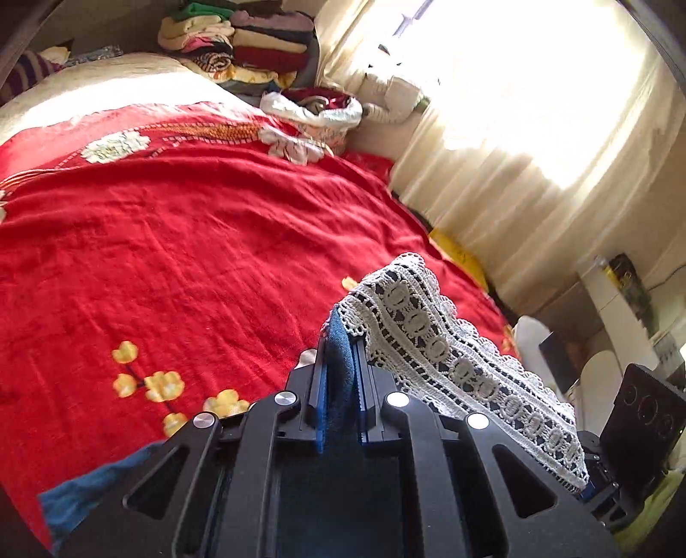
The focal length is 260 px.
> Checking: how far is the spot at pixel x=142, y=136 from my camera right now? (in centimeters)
roughly 23.9 centimeters
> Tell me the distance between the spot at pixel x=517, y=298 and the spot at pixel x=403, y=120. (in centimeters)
roughly 125.6 centimeters
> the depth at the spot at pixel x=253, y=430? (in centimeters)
roughly 6.2 centimeters
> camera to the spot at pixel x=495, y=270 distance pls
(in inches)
roughly 55.0 inches
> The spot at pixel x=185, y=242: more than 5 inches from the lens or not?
yes
